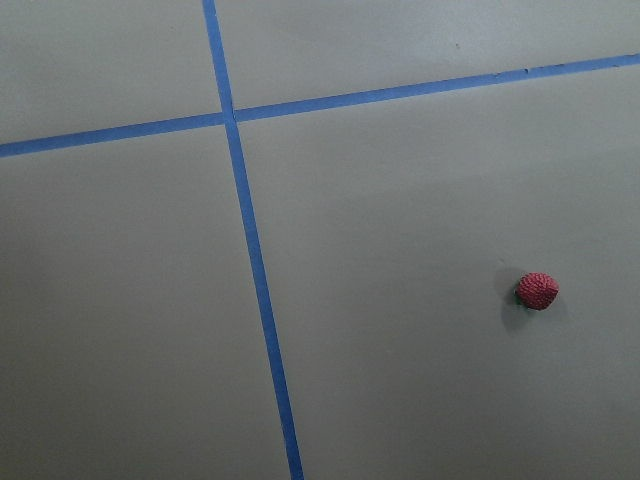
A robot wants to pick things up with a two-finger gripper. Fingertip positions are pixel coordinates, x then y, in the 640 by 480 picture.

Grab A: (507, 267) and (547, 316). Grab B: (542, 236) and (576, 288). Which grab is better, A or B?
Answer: A

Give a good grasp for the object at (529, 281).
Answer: [[526, 320], [530, 261]]

